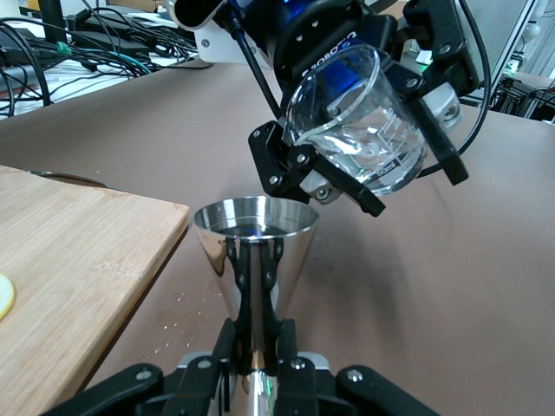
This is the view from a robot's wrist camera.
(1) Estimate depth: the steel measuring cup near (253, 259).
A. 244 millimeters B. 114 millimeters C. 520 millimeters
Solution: B.
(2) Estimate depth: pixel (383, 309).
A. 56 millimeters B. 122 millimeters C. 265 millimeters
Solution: C.
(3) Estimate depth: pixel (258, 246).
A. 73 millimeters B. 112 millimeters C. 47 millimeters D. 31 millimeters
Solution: B.
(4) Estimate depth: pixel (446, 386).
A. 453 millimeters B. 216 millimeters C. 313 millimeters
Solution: B.
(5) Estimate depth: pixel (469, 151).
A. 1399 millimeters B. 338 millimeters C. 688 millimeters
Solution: C.
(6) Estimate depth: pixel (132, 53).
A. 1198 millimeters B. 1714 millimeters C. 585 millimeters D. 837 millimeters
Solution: D.
